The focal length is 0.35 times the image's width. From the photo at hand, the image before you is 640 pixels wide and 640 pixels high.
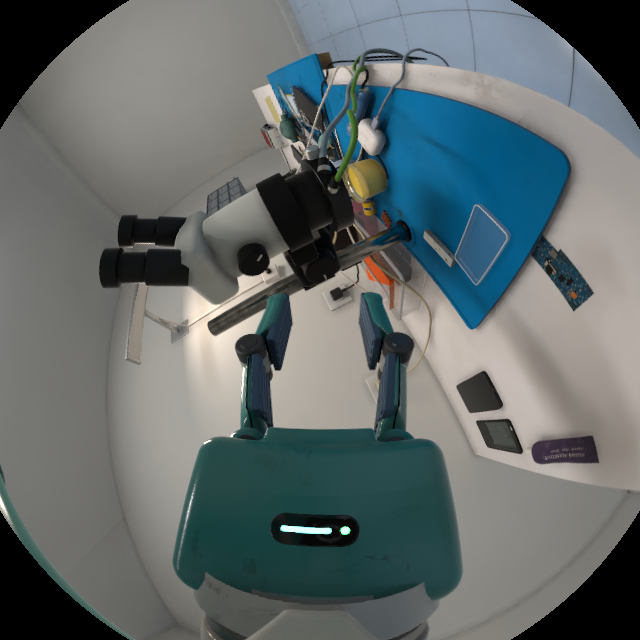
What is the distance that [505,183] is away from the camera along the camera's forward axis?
11.6 centimetres

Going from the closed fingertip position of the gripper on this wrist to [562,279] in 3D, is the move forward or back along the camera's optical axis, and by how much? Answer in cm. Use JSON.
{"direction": "back", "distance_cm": 3.1}

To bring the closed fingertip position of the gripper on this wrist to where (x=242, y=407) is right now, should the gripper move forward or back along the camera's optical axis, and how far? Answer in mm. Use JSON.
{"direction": "back", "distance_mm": 53}

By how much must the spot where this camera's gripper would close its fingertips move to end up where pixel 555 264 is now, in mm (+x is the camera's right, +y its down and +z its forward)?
(195, -47, -27)

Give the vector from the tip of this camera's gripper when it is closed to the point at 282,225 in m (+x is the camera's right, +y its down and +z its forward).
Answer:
(-0.035, -0.080, 0.040)

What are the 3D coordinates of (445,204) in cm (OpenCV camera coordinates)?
(15.0, -13.8, 21.4)

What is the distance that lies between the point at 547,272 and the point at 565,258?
0.089 ft

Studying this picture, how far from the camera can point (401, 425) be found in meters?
0.07

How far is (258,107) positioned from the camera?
1364mm

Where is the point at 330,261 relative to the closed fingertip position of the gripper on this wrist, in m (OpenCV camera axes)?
(0.010, -0.076, 0.145)

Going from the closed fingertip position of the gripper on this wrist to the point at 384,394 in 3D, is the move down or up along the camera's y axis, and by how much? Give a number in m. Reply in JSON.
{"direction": "down", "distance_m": 0.028}

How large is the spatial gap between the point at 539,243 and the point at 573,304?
0.06m

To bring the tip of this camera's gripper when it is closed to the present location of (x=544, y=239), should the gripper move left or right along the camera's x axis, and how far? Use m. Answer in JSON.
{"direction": "right", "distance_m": 0.184}

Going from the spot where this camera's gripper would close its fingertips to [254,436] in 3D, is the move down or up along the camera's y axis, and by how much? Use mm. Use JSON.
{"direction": "down", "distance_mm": 38}

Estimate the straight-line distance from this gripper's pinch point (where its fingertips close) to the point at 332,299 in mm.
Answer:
639

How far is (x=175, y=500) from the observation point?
586 millimetres

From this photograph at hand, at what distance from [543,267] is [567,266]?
0.03 metres

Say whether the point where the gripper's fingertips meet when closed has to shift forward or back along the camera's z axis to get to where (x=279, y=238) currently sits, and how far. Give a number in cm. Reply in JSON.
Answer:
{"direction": "forward", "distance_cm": 5.2}

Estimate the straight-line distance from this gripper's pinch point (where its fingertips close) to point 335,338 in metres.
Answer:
0.59

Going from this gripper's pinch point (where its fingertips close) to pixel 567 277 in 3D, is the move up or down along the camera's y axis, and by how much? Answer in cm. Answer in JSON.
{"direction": "up", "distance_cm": 3.5}
